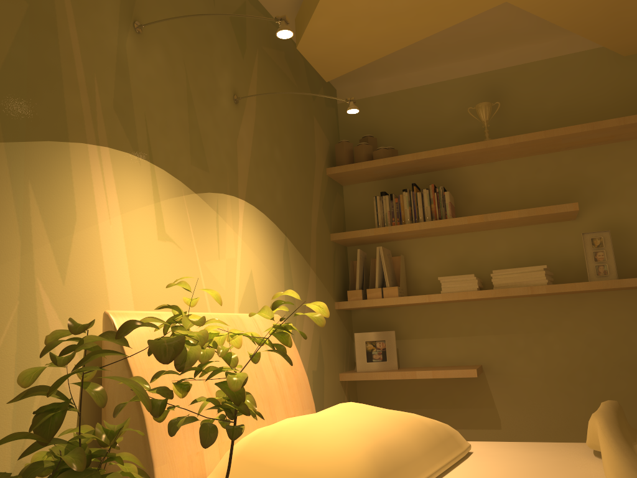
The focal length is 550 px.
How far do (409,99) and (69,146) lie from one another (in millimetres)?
2479

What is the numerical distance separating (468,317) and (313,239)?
3.34ft

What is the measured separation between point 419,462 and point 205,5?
1820mm

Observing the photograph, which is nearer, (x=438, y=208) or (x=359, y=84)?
(x=438, y=208)

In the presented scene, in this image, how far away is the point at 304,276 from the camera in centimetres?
280

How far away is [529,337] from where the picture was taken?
304cm

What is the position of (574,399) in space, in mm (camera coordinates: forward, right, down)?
(2923, 1356, 849)

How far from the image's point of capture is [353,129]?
3605 millimetres

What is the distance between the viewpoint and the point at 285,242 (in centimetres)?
263

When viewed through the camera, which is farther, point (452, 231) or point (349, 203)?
point (349, 203)

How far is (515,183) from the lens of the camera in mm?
3183

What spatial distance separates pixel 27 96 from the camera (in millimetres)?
1322

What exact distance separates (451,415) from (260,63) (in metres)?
2.17

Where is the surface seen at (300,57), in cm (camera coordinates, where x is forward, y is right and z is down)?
(311, -10, -102)

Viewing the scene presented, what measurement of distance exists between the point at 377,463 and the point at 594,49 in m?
2.80

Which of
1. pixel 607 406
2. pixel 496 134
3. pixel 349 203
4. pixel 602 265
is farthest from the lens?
pixel 349 203

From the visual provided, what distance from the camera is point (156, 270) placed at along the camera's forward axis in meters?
1.70

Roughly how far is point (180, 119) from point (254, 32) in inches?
34.4

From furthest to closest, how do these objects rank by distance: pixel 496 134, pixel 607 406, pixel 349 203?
pixel 349 203 → pixel 496 134 → pixel 607 406

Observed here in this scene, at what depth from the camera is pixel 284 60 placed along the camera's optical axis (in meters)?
2.88

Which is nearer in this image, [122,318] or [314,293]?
[122,318]

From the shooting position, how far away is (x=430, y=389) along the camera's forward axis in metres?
3.20

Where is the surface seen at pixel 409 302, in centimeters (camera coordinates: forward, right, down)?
(301, 49, 34)
